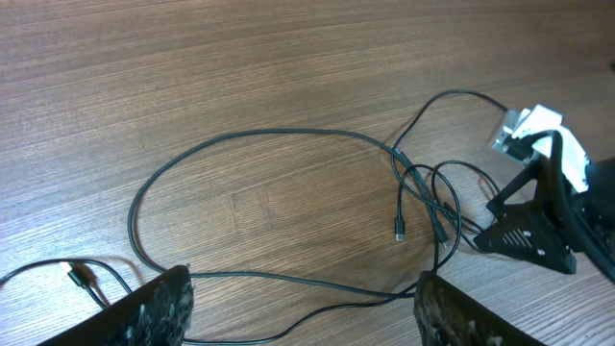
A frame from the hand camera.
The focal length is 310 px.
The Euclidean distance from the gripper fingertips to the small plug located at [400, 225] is 28 centimetres.
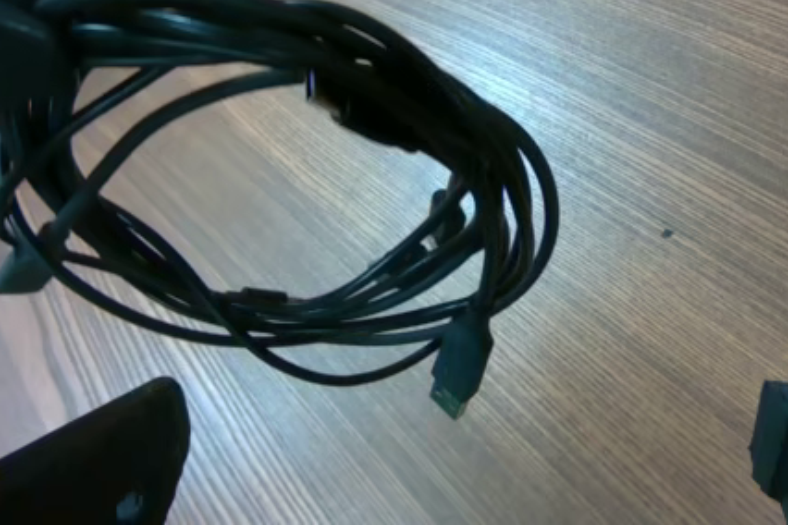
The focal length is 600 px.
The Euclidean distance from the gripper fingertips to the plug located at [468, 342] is 7 centimetres.
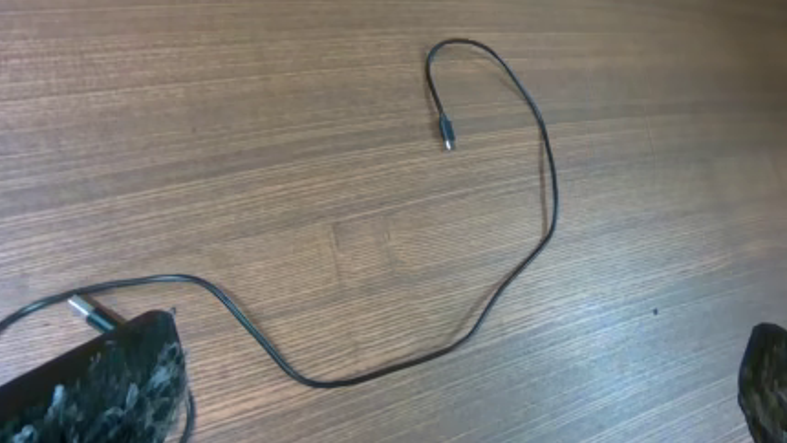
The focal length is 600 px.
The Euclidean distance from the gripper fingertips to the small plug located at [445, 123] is 36 centimetres.
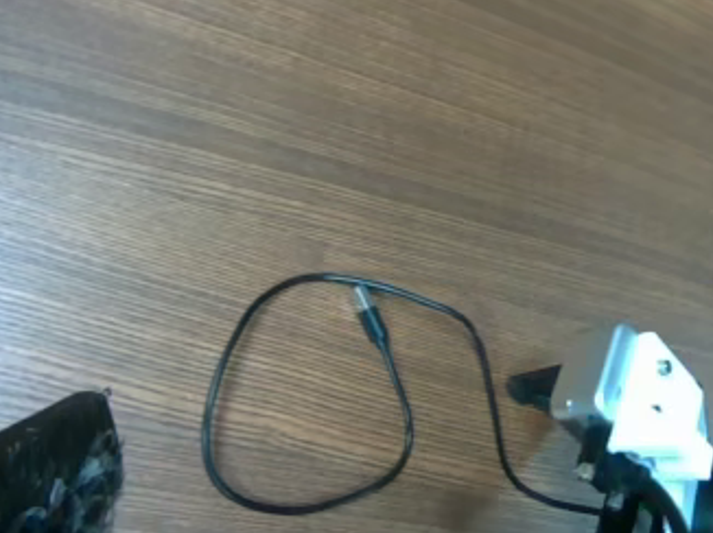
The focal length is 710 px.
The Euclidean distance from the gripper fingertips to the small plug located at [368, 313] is 27 centimetres.
